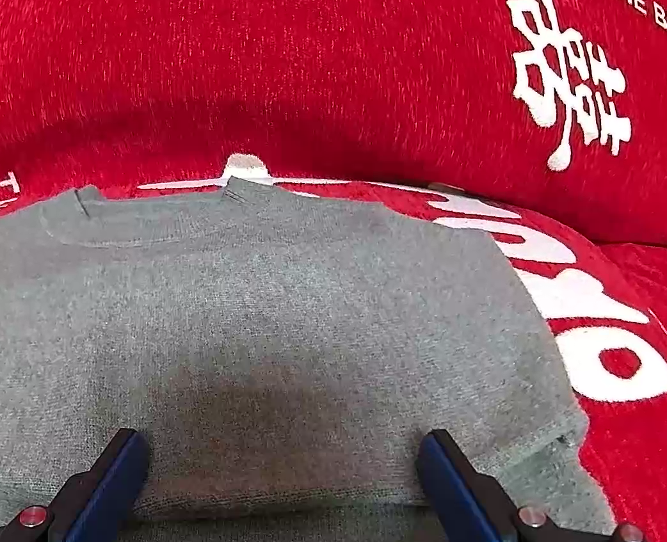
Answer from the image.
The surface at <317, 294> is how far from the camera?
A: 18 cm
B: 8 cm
A
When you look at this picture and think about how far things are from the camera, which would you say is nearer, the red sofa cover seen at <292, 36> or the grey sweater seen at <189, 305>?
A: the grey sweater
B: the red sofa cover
A
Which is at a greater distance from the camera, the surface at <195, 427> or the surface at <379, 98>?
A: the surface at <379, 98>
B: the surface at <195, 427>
A
